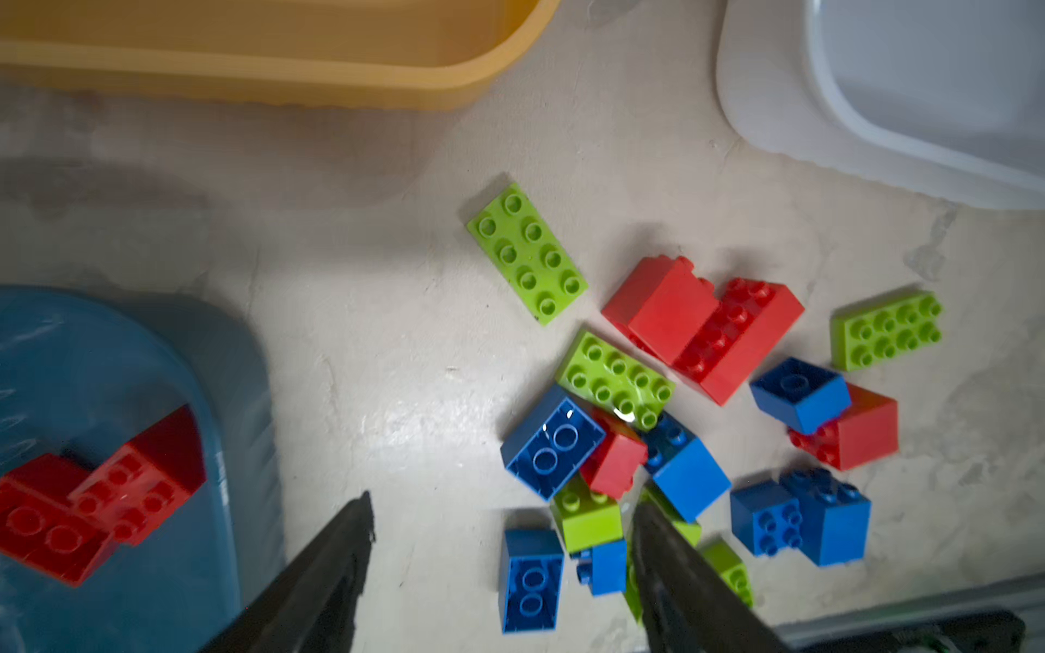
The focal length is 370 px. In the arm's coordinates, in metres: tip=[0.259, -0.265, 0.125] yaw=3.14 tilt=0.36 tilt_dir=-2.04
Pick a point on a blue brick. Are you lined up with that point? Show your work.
Blue brick: at (546, 450)
Spot straight below the gripper: (474, 385)
Gap right in the picture ≈ 0.036 m
Gap up in the picture ≈ -0.030 m
Picture right, in the arm's axes = (cos(yaw), sin(yaw)) = (cos(3.14), sin(3.14)) = (-1.000, 0.002)
Picture up, in the arm's axes = (-sin(yaw), cos(yaw)) = (-0.002, -1.000)
Move = gap right × picture right + gap up × picture up = 0.036 × (-1.000, 0.002) + (-0.030) × (-0.002, -1.000) = (-0.036, 0.030) m
Target = tip + move = (0.259, -0.265) + (-0.036, 0.030) = (0.223, -0.235) m
Length of the move = √((-0.036)² + 0.030²) = 0.047 m
Lined up (within 0.02 m)? 0.047 ≥ 0.02, so no
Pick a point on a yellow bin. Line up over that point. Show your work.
Yellow bin: at (194, 37)
Spot straight below the gripper: (474, 385)
Gap right in the picture ≈ -0.117 m
Gap up in the picture ≈ 0.153 m
Picture right, in the arm's axes = (cos(yaw), sin(yaw)) = (cos(3.14), sin(3.14)) = (-1.000, 0.002)
Picture up, in the arm's axes = (-sin(yaw), cos(yaw)) = (-0.002, -1.000)
Move = gap right × picture right + gap up × picture up = -0.117 × (-1.000, 0.002) + 0.153 × (-0.002, -1.000) = (0.117, -0.153) m
Target = tip + move = (0.259, -0.265) + (0.117, -0.153) = (0.376, -0.418) m
Length of the move = √(0.117² + (-0.153)²) = 0.193 m
Lined up before moving (within 0.02 m)? 0.193 ≥ 0.02, so no
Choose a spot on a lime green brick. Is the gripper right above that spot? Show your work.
Lime green brick: at (887, 330)
Spot straight below the gripper: (474, 385)
Gap right in the picture ≈ 0.256 m
Gap up in the picture ≈ 0.022 m
Picture right, in the arm's axes = (cos(yaw), sin(yaw)) = (cos(3.14), sin(3.14)) = (-1.000, 0.002)
Picture up, in the arm's axes = (-sin(yaw), cos(yaw)) = (-0.002, -1.000)
Move = gap right × picture right + gap up × picture up = 0.256 × (-1.000, 0.002) + 0.022 × (-0.002, -1.000) = (-0.256, -0.021) m
Target = tip + move = (0.259, -0.265) + (-0.256, -0.021) = (0.003, -0.286) m
Length of the move = √((-0.256)² + (-0.021)²) = 0.257 m
Lined up (within 0.02 m)? 0.257 ≥ 0.02, so no
